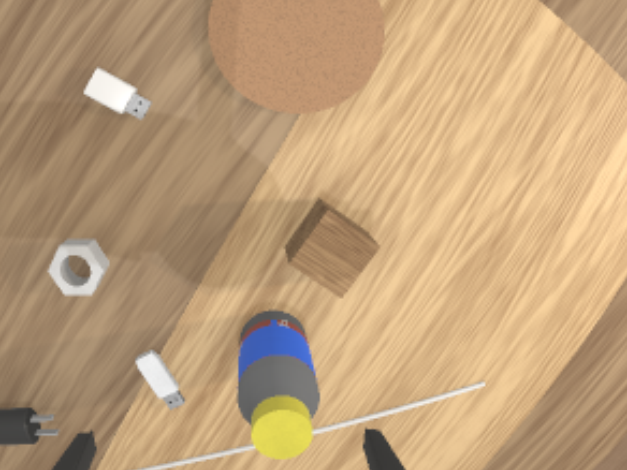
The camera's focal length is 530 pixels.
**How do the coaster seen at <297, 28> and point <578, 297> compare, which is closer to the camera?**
The coaster seen at <297, 28>.

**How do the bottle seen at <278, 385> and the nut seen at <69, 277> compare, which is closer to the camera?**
The bottle.

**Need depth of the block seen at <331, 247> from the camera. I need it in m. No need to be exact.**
0.30 meters.

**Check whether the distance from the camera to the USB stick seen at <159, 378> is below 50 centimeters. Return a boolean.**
True

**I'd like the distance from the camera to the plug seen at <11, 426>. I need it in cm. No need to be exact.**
32 centimeters.

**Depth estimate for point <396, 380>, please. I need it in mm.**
364 millimeters.

